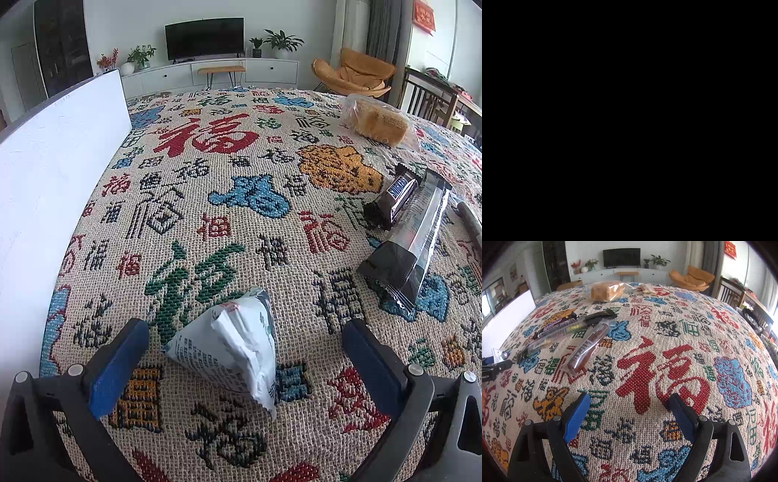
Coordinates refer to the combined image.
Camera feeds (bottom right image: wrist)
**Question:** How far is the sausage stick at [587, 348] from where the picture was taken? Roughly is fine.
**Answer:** Roughly 14 cm from the viewpoint.

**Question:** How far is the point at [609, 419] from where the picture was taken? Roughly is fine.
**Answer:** Roughly 10 cm from the viewpoint.

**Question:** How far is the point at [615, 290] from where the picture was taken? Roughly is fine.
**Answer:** Roughly 24 cm from the viewpoint.

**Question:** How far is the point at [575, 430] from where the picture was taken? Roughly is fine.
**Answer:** Roughly 7 cm from the viewpoint.

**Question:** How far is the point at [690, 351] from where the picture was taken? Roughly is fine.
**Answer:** Roughly 15 cm from the viewpoint.

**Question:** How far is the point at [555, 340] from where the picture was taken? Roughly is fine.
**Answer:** Roughly 18 cm from the viewpoint.

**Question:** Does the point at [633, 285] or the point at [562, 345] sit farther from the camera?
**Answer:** The point at [633, 285] is deeper.

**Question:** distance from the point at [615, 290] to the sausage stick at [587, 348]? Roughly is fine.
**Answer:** ~19 cm

